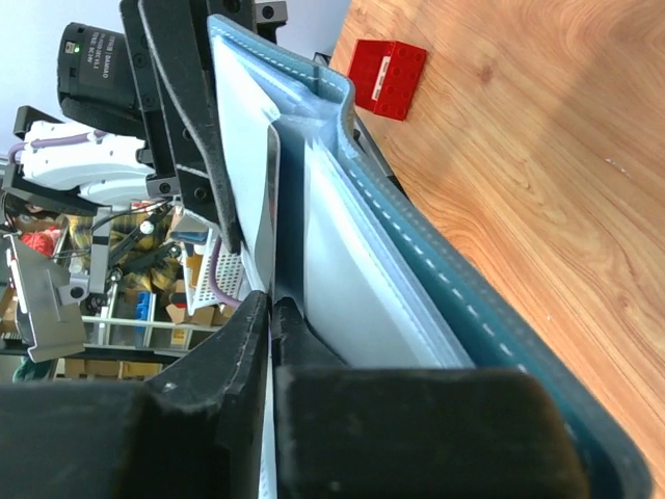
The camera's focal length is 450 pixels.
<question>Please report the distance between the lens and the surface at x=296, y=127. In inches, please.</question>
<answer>Approximately 4.0 inches</answer>
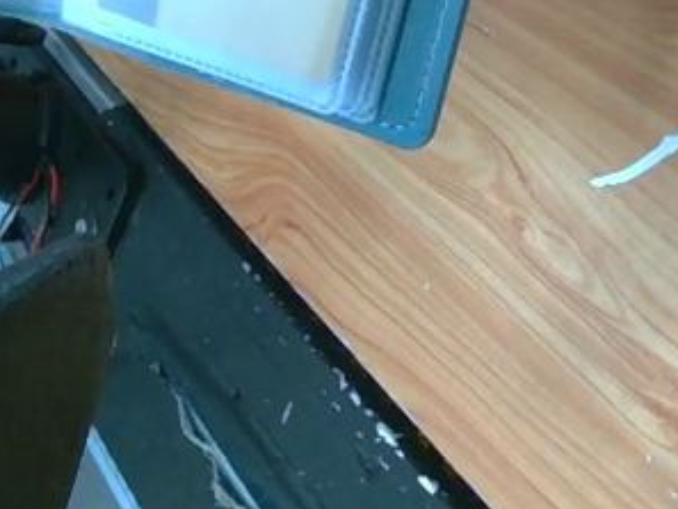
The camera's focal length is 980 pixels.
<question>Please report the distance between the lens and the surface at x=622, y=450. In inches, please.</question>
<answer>Approximately 10.2 inches</answer>
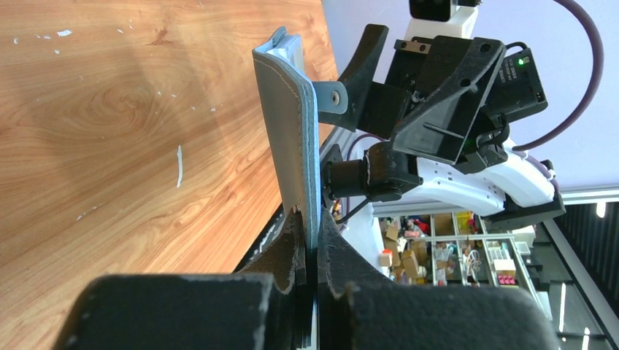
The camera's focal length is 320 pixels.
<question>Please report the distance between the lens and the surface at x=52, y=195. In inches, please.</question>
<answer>Approximately 6.4 inches</answer>
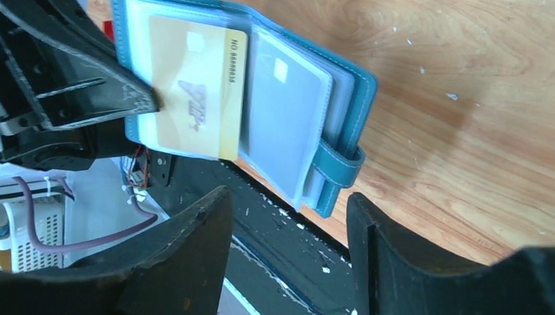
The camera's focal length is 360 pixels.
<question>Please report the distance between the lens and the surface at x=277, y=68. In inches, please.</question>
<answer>Approximately 7.2 inches</answer>
